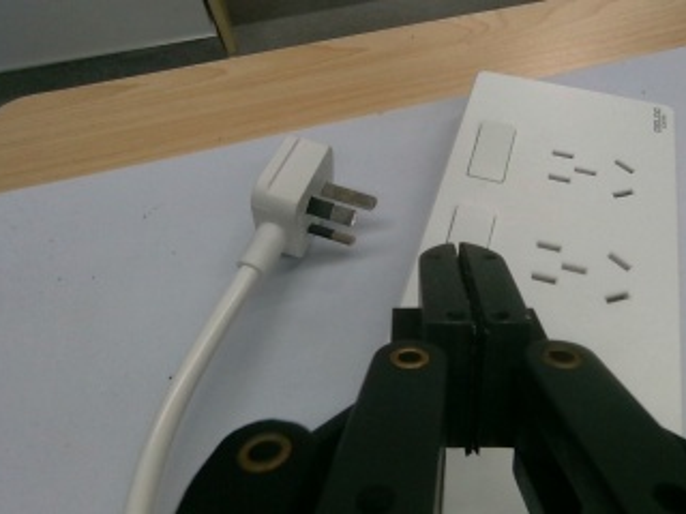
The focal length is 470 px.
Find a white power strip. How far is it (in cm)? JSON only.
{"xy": [558, 193], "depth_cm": 16.9}
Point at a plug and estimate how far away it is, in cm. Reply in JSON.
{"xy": [301, 202], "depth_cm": 15.8}
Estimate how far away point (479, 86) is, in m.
0.20
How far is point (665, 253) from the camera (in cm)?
15.7
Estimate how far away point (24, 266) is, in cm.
17.8
